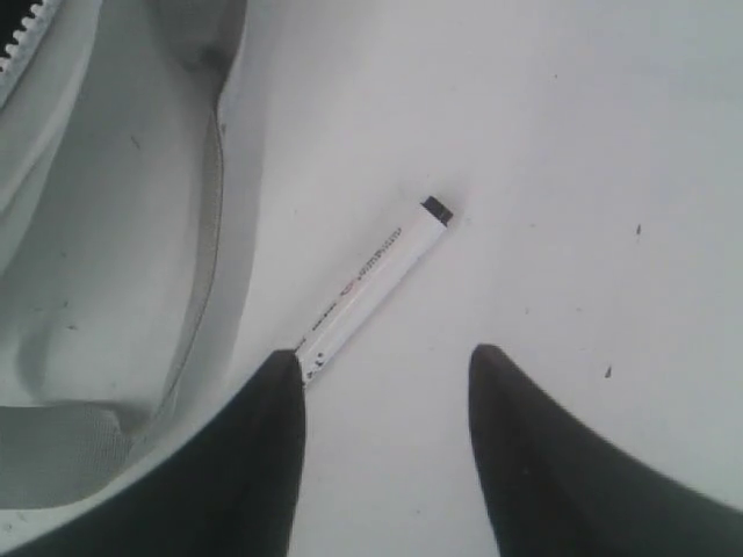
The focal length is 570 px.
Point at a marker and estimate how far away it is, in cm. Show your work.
Position in the image: (372, 284)
Edges: (353, 276), (382, 301)
Apparent size = sqrt((382 - 353)**2 + (301 - 276)**2) = 38 px
Physical size ~ 1.4 cm
Depth = focal length * physical size / apparent size = 570 * 1.4 / 38 = 21.0 cm
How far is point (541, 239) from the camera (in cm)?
22.0
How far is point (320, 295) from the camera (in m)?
0.223
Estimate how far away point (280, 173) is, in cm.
21.7
